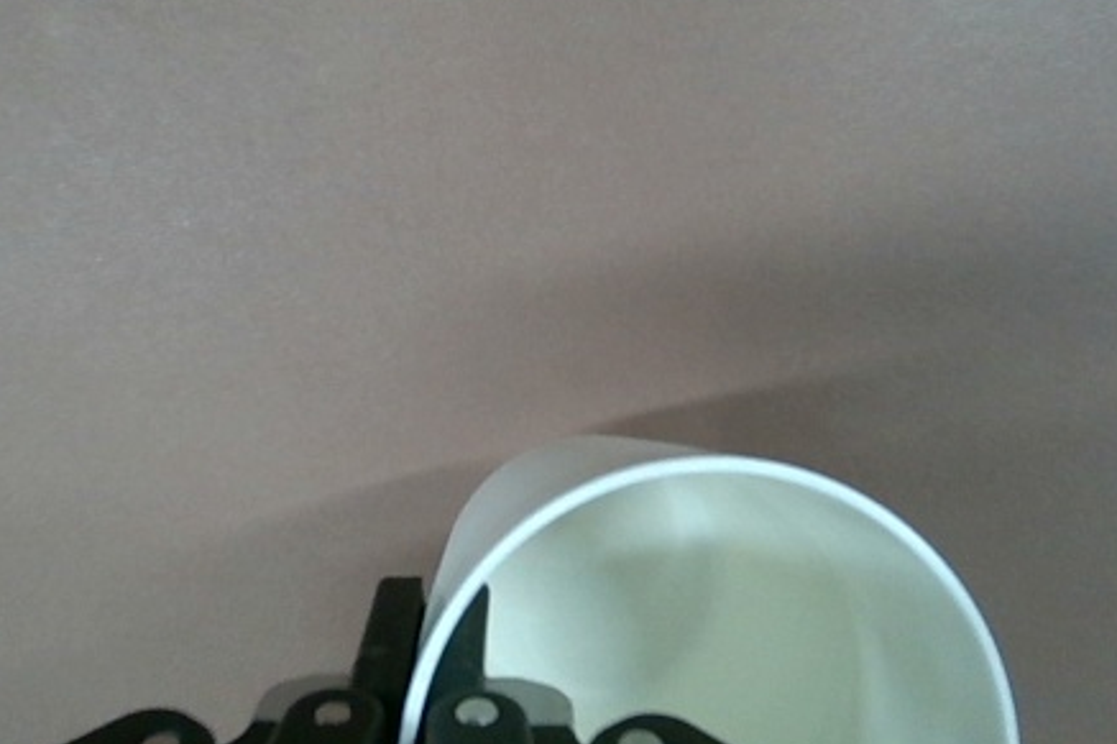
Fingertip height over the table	0.07 meters
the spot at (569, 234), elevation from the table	0.00 meters
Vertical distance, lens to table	0.23 meters
